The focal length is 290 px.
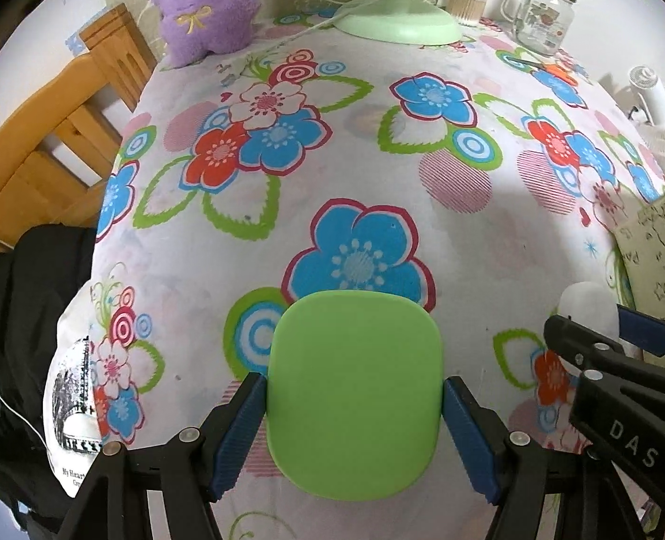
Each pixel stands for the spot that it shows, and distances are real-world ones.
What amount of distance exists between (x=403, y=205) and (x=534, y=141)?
15.6 cm

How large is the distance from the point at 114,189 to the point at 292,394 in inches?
10.14

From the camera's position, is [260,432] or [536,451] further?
[260,432]

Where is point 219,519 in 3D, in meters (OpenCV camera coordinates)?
(-0.075, 0.149, 0.119)

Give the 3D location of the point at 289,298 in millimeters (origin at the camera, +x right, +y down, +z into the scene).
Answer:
(-25, 16, 163)

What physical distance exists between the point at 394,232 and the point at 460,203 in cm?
5.2

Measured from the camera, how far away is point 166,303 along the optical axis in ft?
0.554

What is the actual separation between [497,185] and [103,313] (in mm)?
309

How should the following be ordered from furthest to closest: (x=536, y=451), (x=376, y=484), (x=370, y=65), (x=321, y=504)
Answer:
(x=370, y=65)
(x=321, y=504)
(x=376, y=484)
(x=536, y=451)

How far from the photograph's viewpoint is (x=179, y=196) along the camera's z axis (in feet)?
0.650

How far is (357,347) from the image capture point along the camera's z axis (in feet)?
0.361

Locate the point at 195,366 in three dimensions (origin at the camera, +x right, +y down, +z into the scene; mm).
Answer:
(-84, 55, 154)

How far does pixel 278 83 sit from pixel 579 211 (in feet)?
0.962

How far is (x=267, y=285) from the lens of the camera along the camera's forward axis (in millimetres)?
167

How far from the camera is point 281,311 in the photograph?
0.527ft

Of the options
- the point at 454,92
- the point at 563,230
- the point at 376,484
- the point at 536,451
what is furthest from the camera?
the point at 454,92

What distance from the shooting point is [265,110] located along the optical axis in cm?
22.3

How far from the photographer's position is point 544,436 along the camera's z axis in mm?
120

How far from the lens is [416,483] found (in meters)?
0.121

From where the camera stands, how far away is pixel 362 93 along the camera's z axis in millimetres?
222

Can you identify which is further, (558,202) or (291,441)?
(558,202)

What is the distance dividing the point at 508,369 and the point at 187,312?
19.8cm

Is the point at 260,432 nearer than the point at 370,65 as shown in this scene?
Yes
